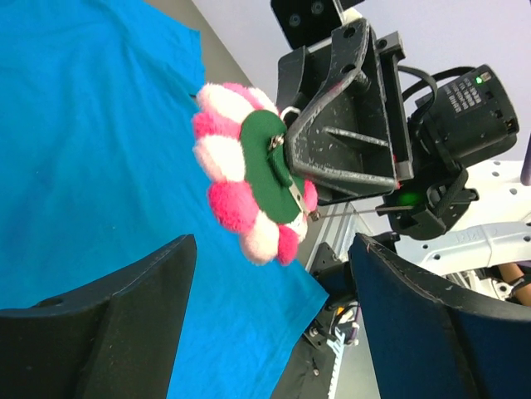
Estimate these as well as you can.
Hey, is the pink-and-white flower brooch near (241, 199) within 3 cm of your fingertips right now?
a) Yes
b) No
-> b)
